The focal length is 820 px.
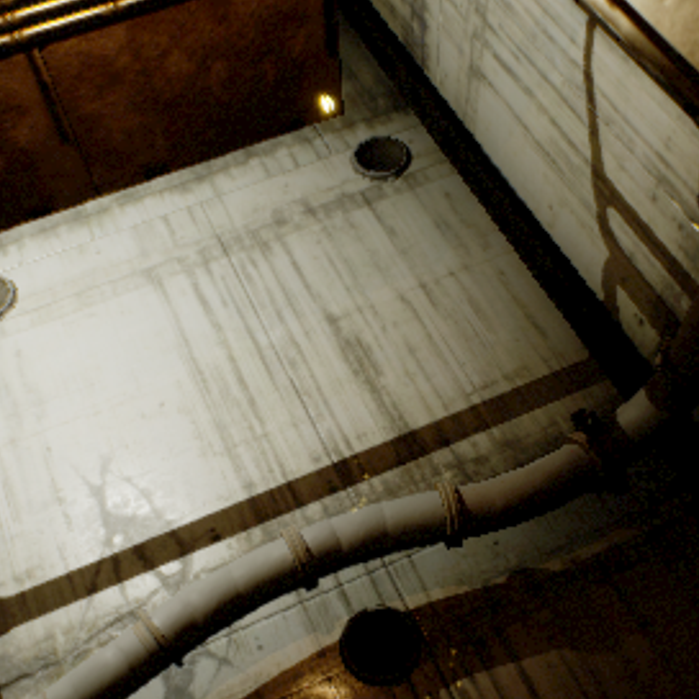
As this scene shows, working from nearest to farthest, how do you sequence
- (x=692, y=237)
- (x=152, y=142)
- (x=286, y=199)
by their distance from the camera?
(x=152, y=142) → (x=692, y=237) → (x=286, y=199)

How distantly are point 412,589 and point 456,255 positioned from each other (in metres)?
4.66

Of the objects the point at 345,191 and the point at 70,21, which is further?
the point at 345,191

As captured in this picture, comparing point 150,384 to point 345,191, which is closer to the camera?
point 150,384

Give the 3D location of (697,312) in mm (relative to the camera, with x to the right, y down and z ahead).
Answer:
(2863, -257, 6920)

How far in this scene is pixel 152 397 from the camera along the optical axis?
9.97 meters

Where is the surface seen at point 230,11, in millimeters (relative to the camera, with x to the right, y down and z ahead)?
(-784, -2144, 5898)

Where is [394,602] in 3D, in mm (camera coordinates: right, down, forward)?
(468, 2651, 8229)

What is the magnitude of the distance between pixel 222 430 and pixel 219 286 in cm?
220

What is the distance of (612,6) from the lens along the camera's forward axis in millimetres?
3791

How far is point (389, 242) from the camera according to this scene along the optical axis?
1129 cm

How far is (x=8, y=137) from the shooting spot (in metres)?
5.83

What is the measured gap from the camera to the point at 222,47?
19.8 ft

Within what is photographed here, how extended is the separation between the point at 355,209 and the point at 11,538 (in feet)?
20.2

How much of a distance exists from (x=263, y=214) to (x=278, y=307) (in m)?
1.64

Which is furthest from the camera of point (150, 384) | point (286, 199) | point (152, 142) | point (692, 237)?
point (286, 199)

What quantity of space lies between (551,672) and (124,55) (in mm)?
6415

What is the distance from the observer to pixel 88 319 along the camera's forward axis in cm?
1075

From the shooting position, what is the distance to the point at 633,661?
7731mm

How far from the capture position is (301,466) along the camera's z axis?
9283mm

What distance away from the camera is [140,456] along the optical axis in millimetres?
9473

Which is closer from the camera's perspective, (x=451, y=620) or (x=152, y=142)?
(x=152, y=142)

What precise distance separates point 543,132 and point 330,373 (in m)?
3.65
